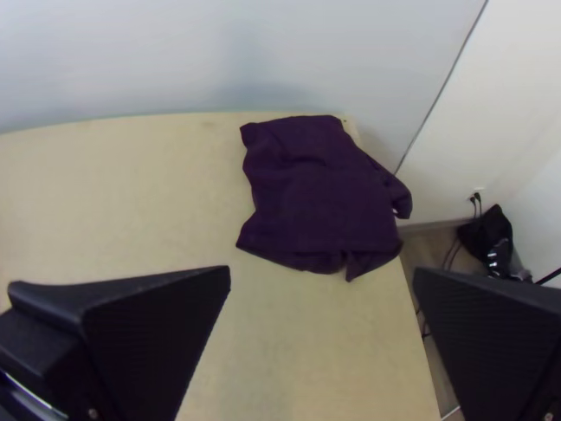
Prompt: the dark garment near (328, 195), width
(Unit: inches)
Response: 10.7 in

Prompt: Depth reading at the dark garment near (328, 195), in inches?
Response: 17.9 in

